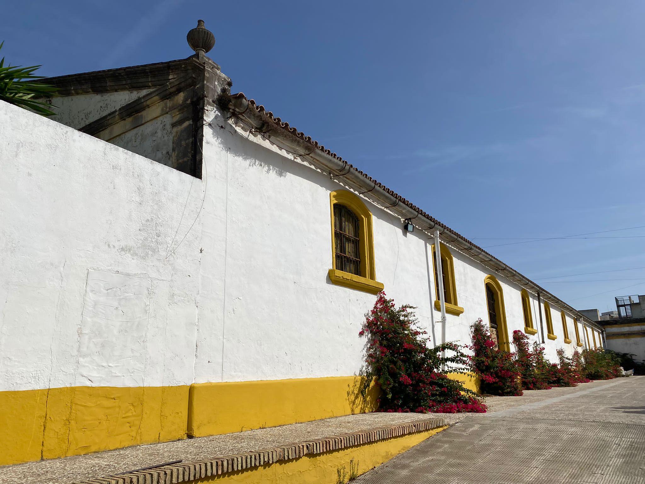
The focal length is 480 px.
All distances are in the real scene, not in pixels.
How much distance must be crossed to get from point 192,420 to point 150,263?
1.76 m

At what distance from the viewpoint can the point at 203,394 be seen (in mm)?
5328

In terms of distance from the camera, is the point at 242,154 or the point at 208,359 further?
the point at 242,154

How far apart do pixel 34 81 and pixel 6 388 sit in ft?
18.4

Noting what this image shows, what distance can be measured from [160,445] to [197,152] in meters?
3.42

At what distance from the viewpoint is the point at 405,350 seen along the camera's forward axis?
8.77 m

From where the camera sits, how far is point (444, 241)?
12492 mm

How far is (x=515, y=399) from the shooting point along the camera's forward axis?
1109cm

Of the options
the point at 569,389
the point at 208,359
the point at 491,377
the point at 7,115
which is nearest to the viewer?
the point at 7,115

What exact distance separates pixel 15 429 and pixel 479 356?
1157cm

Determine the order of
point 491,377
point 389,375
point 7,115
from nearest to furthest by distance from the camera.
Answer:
point 7,115 < point 389,375 < point 491,377

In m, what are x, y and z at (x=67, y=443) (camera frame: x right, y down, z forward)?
(-2.26, 1.79, 4.23)

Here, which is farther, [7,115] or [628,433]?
[628,433]

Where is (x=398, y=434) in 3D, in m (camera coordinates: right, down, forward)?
(0.91, 2.31, 5.71)

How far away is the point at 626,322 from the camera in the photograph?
120ft

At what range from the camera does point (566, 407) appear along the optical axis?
8367 mm

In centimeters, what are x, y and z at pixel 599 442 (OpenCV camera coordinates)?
(319, 230, 548)

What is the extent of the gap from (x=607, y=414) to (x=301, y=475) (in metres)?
5.25

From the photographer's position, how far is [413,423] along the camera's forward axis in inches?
239

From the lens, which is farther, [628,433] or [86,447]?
[628,433]

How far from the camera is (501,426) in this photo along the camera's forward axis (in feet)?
21.2

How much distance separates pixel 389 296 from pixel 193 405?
16.5ft

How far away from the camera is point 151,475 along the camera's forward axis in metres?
3.36
